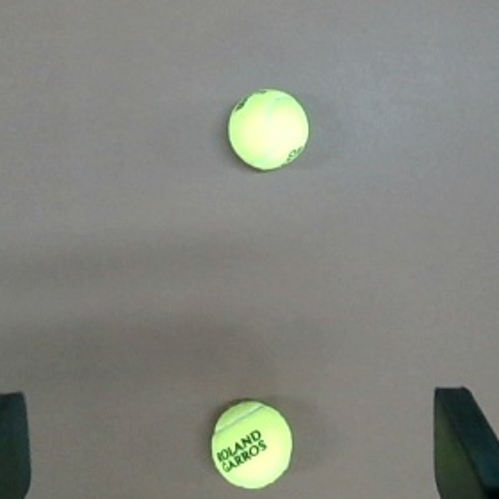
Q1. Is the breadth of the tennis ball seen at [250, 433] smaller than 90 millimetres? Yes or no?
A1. yes

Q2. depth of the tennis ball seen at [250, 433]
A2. 555 millimetres

